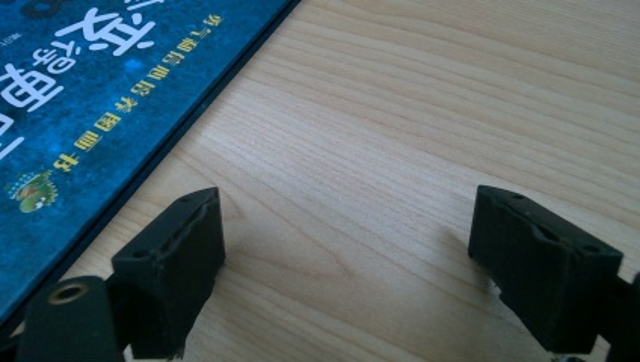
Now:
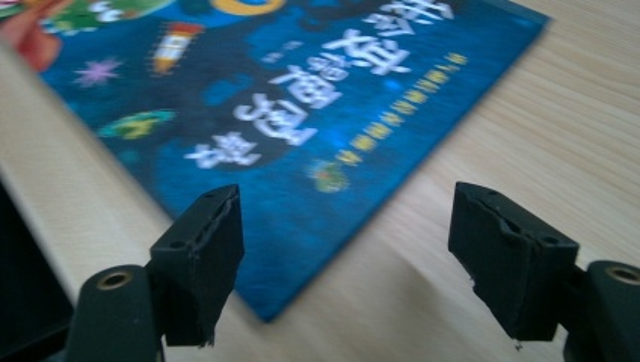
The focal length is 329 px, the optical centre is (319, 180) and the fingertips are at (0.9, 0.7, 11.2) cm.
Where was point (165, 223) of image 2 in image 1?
out of view
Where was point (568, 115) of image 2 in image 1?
[339, 58]
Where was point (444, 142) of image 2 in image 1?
[199, 117]
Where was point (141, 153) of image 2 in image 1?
out of view
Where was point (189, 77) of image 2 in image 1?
out of view
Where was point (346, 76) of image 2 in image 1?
[73, 65]
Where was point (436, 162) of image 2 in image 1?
[191, 141]
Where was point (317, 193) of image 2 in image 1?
[19, 216]
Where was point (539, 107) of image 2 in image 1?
[310, 56]
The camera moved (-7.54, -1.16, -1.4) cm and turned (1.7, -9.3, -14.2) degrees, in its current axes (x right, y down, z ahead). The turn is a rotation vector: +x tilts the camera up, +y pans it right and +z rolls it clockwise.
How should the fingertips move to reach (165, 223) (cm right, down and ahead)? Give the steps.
Same point in image 1: out of view, so can't triangulate
Estimated depth ≈ 12.8 cm
Right of the camera = (x − centre x) × depth / focal length = (165 − 319) × 12.8 / 329 = -6.0 cm
Down from the camera = (y − centre y) × depth / focal length = (223 − 180) × 12.8 / 329 = 1.7 cm
Offset = (right, down, depth) − fingertips = (-6.0, 1.7, 12.8) − (0.9, 0.7, 11.2) = (-6.9, 1.0, 1.6) cm
Between the fingers? no
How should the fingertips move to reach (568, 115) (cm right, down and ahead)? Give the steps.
Same point in image 1: (339, 58)
Lens distortion: small
Corrected for the turn = (339, 58) rotated by (-1.7, 9.3, 14.2) degrees = (422, 81)
Disparity in x = 422 − 568 = -146 px
Pixels from centre = 422 − 319 = 103 px
Depth = (focal length × move right − pixels from centre × move ahead) / disparity = (329 × (-7.54) − 103 × (-1.4)) / (-146) = (-2480.66 − (-144.2)) / (-146) = -2336.46 / (-146) = 16.0 cm
Right of the camera = (x − centre x) × depth / focal length = (568 − 319) × 16.0 / 329 = 12.1 cm
Down from the camera = (y − centre y) × depth / focal length = (115 − 180) × 16.0 / 329 = -3.2 cm
Offset = (right, down, depth) − fingertips = (12.1, -3.2, 16.0) − (0.9, 0.7, 11.2) = (11.2, -3.9, 4.8) cm
Between the fingers? no
